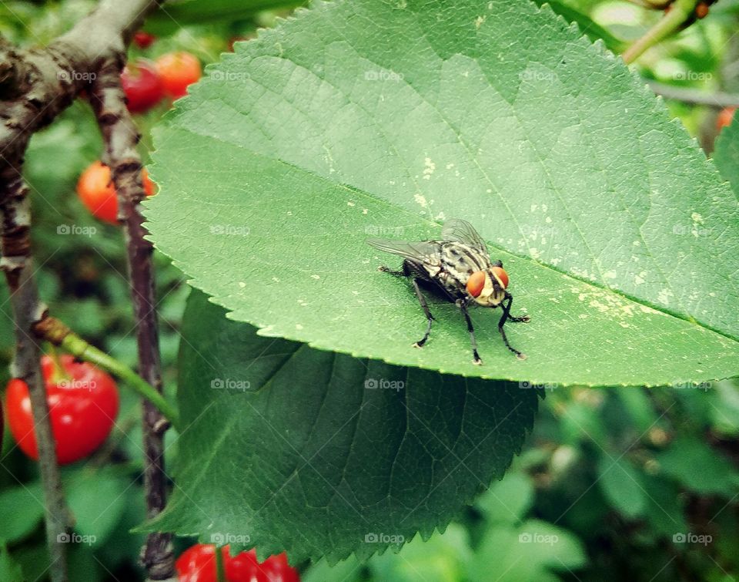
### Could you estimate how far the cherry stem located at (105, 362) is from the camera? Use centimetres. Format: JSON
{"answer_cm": 10.7}

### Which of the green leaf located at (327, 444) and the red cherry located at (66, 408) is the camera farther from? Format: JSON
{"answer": "red cherry"}

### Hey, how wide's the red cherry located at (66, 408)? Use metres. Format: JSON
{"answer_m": 0.017}

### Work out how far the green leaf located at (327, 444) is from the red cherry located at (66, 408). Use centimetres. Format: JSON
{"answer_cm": 5.0}

